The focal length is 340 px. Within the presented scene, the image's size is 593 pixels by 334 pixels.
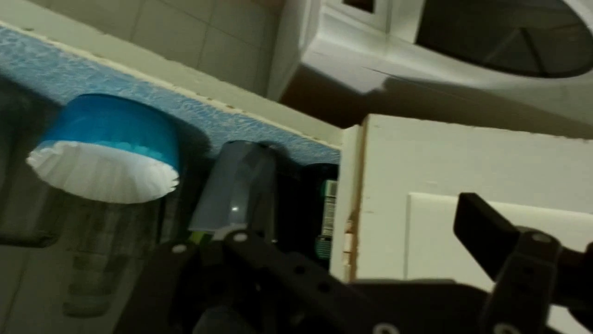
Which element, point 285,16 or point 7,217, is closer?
point 7,217

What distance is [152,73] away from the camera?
0.843 ft

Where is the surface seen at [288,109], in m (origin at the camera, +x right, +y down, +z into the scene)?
(-0.010, -0.056, 0.324)

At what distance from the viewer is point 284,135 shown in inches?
13.27

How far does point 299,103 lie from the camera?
1.562 ft

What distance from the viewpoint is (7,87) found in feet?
0.953

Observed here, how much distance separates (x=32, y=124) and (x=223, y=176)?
0.593 feet

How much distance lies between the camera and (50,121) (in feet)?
1.084

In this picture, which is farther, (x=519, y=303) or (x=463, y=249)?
(x=463, y=249)

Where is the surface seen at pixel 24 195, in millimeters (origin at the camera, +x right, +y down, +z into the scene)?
(-256, 25, 318)

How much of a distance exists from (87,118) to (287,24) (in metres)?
0.380

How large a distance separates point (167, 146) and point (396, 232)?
21.8cm

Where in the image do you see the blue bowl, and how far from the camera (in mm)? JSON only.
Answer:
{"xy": [111, 125], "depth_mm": 280}

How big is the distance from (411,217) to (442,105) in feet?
0.660

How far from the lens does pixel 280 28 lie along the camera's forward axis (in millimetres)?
654

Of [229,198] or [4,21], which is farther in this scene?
[229,198]

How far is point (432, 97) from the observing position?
16.46 inches

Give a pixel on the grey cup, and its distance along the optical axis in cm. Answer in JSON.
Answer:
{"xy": [238, 185], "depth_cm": 34.5}

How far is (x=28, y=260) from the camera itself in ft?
1.425
